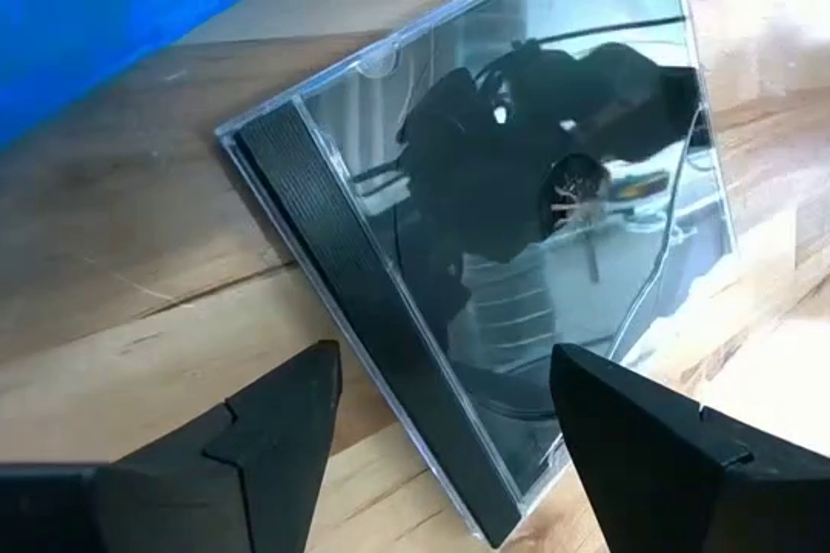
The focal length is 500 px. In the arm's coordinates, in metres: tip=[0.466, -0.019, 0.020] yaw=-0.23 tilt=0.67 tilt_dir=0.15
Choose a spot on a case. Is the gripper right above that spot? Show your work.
Case: pixel (481, 171)
Going straight down, the gripper lands at: (422, 357)
Gap right in the picture ≈ 0.016 m
Gap up in the picture ≈ 0.044 m
Picture right, in the arm's axes = (cos(yaw), sin(yaw)) = (cos(-0.23), sin(-0.23)) = (0.974, -0.228)
Picture up, in the arm's axes = (-sin(yaw), cos(yaw)) = (0.228, 0.974)
Move = gap right × picture right + gap up × picture up = 0.016 × (0.974, -0.228) + 0.044 × (0.228, 0.974) = (0.026, 0.039) m
Goal = tip + move = (0.466, -0.019) + (0.026, 0.039) = (0.492, 0.020) m
Length of the move = √(0.026² + 0.039²) = 0.047 m
Lined up (within 0.02 m)? 0.047 ≥ 0.02, so no
